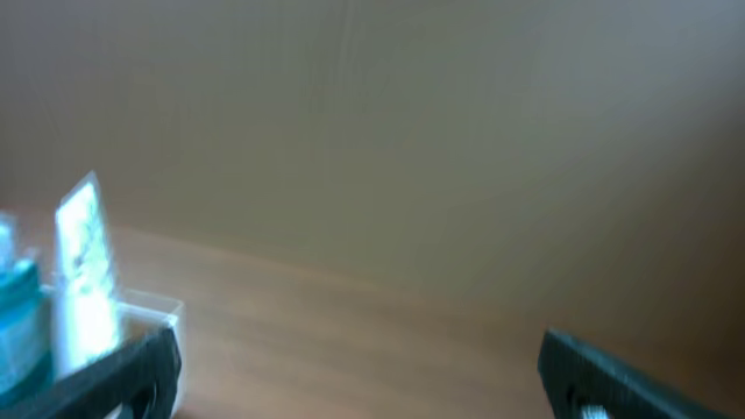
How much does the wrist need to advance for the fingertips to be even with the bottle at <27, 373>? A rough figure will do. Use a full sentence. For the fingertips to be even with the bottle at <27, 373>, the arm must advance 15 centimetres.
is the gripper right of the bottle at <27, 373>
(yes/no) yes
